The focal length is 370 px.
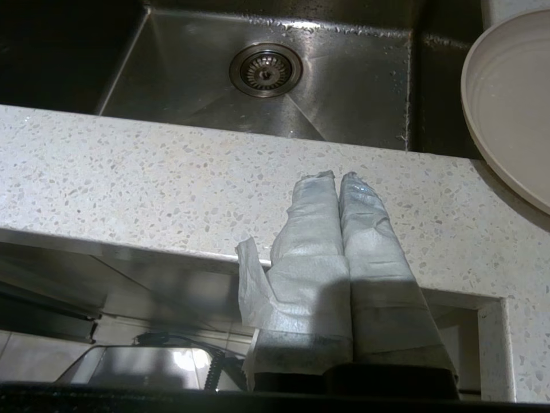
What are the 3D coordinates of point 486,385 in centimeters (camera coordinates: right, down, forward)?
(12.8, 10.8, 21.4)

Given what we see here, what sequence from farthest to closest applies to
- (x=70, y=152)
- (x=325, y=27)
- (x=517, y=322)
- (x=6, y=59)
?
1. (x=325, y=27)
2. (x=6, y=59)
3. (x=70, y=152)
4. (x=517, y=322)

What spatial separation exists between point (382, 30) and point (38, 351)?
123.6 centimetres

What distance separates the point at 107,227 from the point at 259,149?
0.116 metres

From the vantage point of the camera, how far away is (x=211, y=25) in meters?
0.658

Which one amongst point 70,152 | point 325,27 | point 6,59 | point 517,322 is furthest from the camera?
point 325,27

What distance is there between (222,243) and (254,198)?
0.038 meters

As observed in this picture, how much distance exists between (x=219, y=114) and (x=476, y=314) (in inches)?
18.13

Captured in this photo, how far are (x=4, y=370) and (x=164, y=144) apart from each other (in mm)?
1182

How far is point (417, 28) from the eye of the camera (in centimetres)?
59.0

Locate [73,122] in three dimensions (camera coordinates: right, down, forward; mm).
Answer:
(-156, -65, 295)

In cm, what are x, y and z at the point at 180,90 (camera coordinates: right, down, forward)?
(-15.1, -18.5, 60.1)

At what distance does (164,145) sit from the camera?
0.919ft

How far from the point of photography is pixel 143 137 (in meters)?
0.284

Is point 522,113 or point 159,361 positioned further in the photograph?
point 159,361

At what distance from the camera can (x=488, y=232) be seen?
231mm

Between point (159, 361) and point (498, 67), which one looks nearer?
point (498, 67)

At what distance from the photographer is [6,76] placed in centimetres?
43.3

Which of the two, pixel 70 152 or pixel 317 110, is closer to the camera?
pixel 70 152

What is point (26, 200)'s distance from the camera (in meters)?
0.268

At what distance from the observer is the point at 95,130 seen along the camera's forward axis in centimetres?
29.0

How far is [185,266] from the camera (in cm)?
26.0

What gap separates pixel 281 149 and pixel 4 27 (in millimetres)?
377
